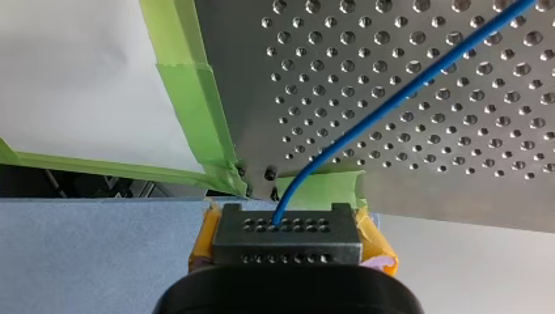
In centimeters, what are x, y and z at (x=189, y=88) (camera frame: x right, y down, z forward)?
(-7.0, -6.2, 30.8)

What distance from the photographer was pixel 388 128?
0.29m

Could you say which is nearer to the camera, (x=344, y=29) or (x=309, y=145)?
(x=344, y=29)

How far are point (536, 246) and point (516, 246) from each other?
0.03 metres

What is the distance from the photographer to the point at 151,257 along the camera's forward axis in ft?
1.51

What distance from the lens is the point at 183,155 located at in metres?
0.38

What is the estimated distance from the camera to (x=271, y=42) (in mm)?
259

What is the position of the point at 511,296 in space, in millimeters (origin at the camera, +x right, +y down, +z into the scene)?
(417, 231, 711)

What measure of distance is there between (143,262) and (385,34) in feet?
1.22

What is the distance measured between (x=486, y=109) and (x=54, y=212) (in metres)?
0.43

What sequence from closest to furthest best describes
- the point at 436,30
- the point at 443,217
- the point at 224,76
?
the point at 436,30 < the point at 224,76 < the point at 443,217

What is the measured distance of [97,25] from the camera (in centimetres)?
28.7

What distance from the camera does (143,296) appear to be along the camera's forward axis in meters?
0.50

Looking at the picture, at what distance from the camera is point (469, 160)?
11.59 inches

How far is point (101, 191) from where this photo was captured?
0.89m

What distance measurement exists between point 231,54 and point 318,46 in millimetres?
63

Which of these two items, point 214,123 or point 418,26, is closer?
point 418,26

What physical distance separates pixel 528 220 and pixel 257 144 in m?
0.23

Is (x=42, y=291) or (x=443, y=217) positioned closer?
(x=443, y=217)

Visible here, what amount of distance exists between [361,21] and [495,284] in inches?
25.50

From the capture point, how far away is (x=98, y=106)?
355 mm

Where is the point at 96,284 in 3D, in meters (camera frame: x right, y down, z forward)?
(-0.230, 0.146, 0.497)

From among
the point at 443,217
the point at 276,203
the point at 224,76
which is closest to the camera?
the point at 224,76
